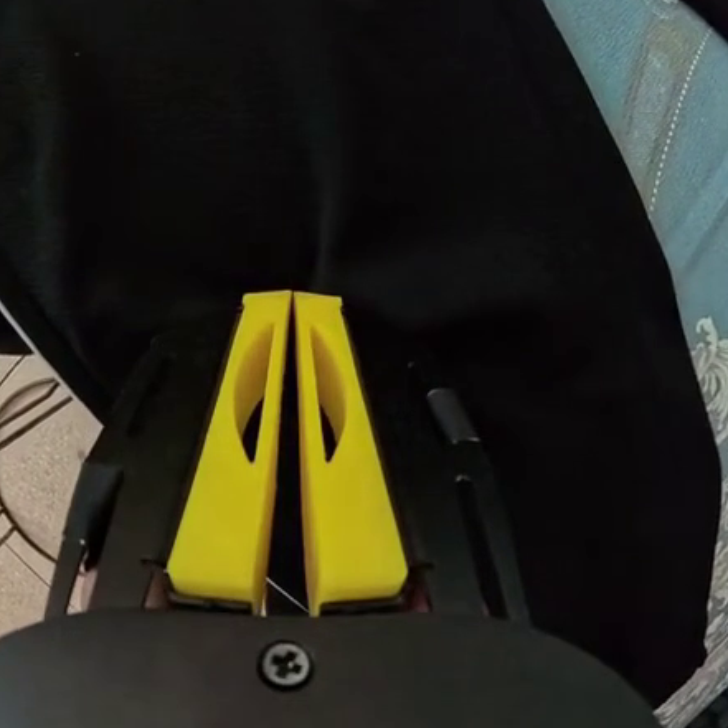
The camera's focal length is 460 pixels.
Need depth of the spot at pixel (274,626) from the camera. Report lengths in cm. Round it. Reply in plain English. From the viewpoint of this photo, the spot at pixel (274,626) is 5 cm away.
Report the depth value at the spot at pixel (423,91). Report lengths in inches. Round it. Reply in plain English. From the lens, the spot at pixel (423,91) is about 6 in away.
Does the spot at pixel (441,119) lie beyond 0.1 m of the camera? Yes.
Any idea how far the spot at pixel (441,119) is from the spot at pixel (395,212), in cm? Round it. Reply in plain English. Going straight from the spot at pixel (441,119) to the spot at pixel (395,212) covers 4 cm.
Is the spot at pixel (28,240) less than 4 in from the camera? No.
